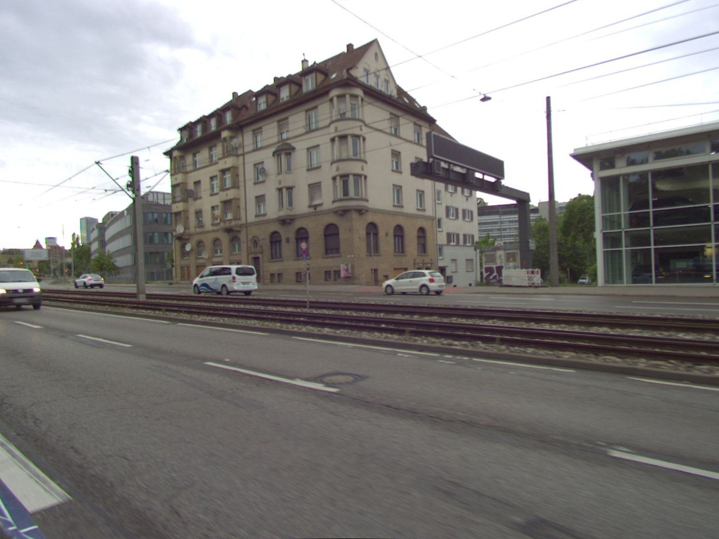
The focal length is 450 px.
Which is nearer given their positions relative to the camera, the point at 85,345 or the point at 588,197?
the point at 85,345

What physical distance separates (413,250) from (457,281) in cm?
1880

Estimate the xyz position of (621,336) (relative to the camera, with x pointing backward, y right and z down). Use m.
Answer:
(-8.82, 5.06, 1.26)

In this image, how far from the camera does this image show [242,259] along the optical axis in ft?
150

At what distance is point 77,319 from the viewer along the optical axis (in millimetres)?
16245

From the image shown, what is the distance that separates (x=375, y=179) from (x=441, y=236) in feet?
40.3

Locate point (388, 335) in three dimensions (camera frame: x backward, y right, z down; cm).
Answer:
(-1031, 67, 147)

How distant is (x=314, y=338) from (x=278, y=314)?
14.6 feet

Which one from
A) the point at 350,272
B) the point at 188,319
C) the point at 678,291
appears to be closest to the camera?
the point at 188,319

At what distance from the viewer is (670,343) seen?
8009mm

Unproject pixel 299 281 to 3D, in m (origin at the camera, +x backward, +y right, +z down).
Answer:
(-41.06, -5.55, 1.05)

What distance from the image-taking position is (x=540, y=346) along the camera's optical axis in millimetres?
8375

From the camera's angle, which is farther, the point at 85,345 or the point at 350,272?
the point at 350,272

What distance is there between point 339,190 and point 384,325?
26.3 m

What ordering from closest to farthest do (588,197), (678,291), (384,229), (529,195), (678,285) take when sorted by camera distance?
(678,291)
(678,285)
(529,195)
(384,229)
(588,197)

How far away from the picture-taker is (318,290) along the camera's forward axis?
35891mm

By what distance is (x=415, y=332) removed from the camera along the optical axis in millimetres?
9633

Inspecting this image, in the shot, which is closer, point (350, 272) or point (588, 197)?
point (350, 272)

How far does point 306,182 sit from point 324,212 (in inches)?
140

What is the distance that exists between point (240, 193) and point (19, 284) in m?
26.2

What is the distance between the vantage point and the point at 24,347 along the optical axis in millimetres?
9705

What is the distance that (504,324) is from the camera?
1104cm

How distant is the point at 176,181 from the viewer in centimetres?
5204
